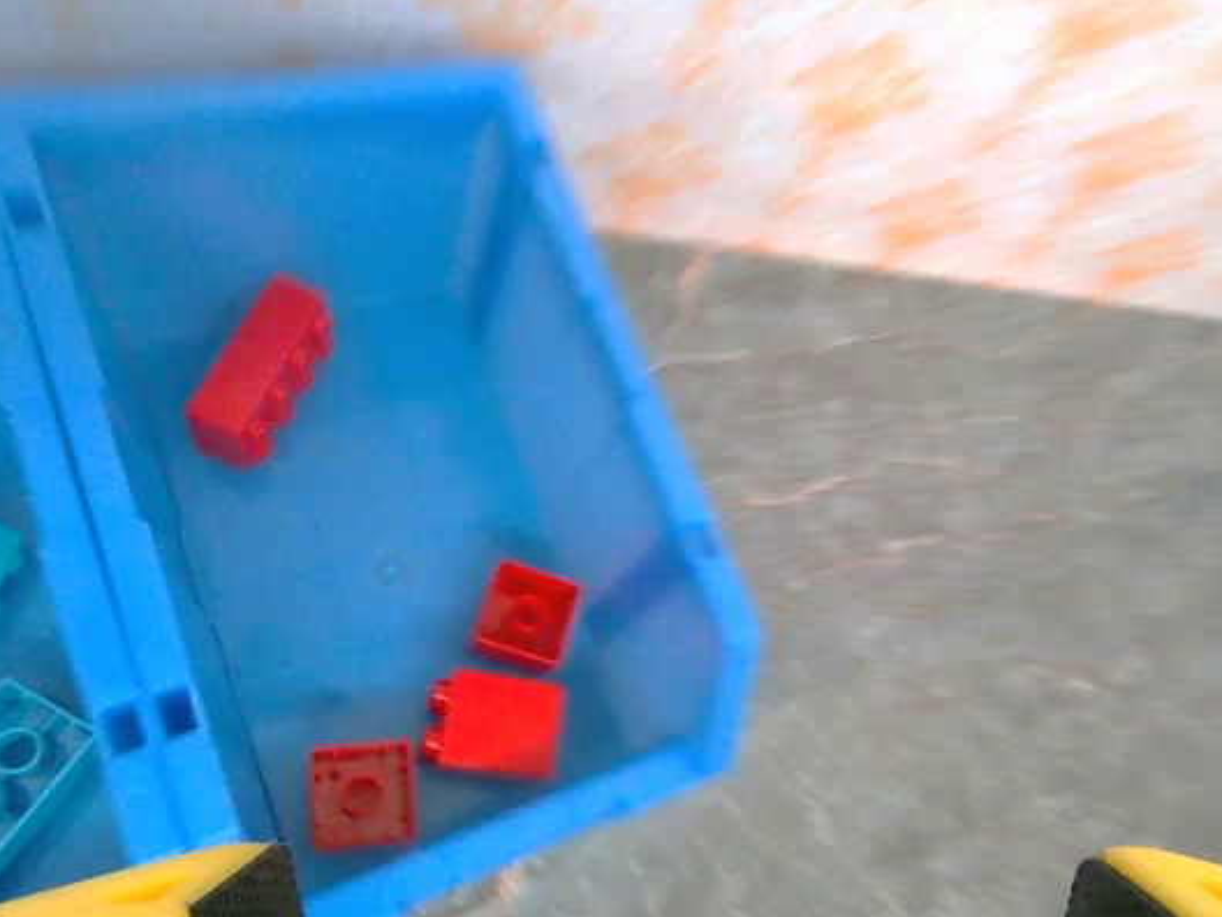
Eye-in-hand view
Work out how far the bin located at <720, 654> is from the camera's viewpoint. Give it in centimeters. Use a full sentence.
The bin located at <720, 654> has a depth from the camera of 26.1 centimeters.
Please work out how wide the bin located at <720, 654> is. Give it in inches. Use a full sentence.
The bin located at <720, 654> measures 5.9 inches across.
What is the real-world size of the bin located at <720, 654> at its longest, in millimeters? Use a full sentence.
The actual length of the bin located at <720, 654> is close to 244 millimeters.
